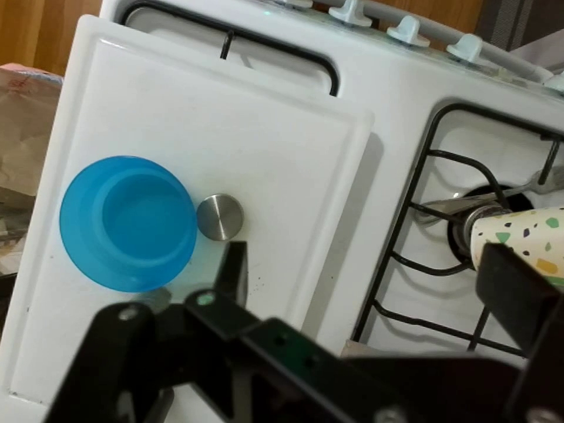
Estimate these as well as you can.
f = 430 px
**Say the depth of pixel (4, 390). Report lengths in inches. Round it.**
about 18 inches

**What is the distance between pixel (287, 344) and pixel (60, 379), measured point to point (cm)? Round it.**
about 45 centimetres

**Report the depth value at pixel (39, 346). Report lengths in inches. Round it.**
about 17 inches

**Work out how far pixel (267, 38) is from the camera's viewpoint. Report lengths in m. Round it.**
about 0.44 metres

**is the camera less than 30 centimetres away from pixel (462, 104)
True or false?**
false

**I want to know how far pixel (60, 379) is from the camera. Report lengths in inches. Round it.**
about 18 inches

